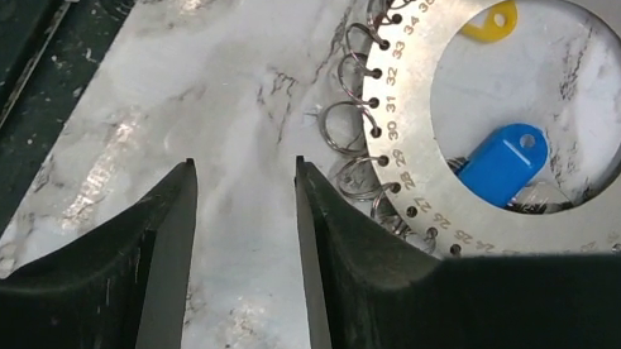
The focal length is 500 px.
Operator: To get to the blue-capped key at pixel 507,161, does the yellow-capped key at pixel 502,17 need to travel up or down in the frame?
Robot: Down.
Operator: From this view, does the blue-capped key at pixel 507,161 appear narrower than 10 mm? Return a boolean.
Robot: False
